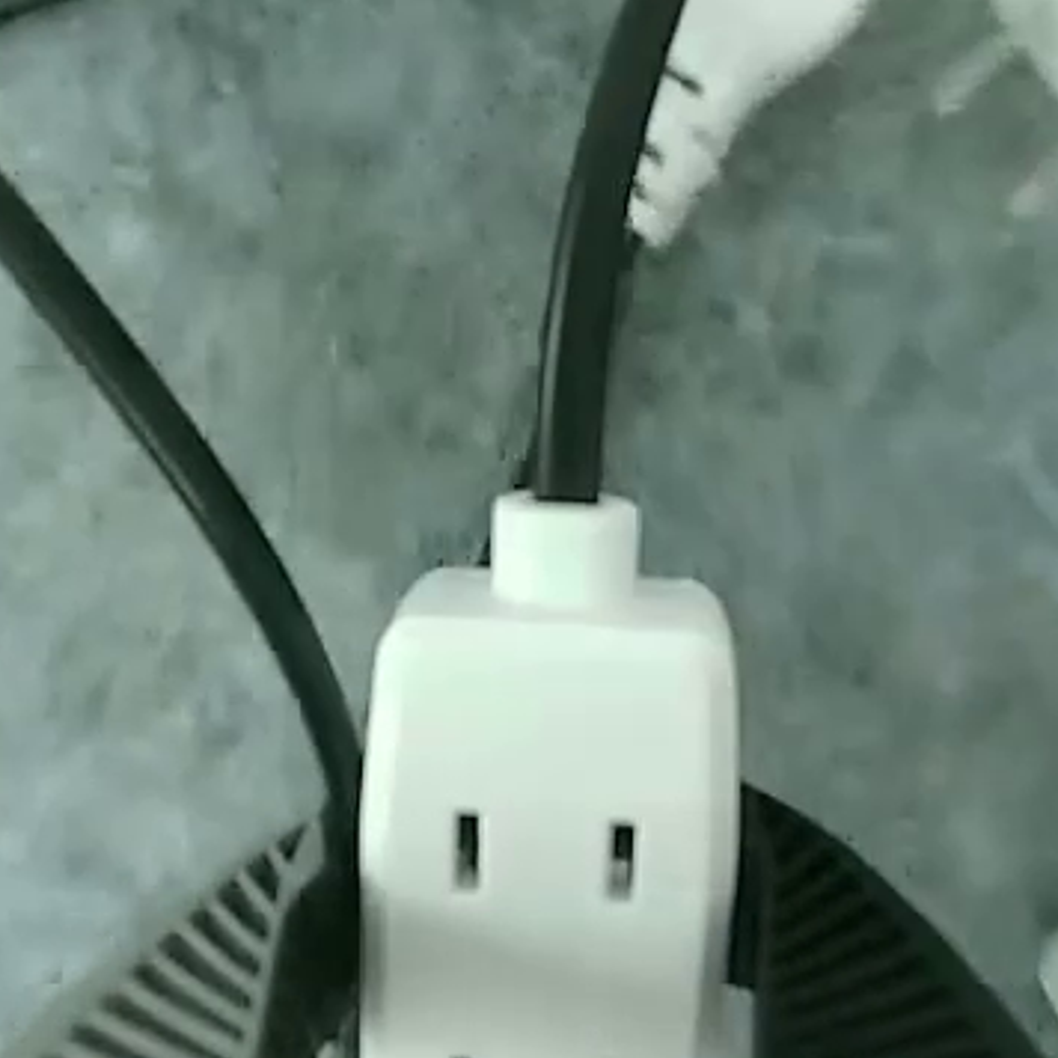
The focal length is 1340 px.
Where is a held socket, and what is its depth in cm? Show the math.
Position in the image: (545, 750)
Edges: (360, 826), (736, 851)
Apparent span = √((736 - 360)² + (851 - 826)²) = 377 px
Physical span ≈ 3.1 cm
Distance = focal length · physical span / apparent span = 1340 · 3.1 / 377 = 11.0 cm
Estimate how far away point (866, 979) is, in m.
0.10
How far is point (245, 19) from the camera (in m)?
0.14
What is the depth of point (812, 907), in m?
0.11
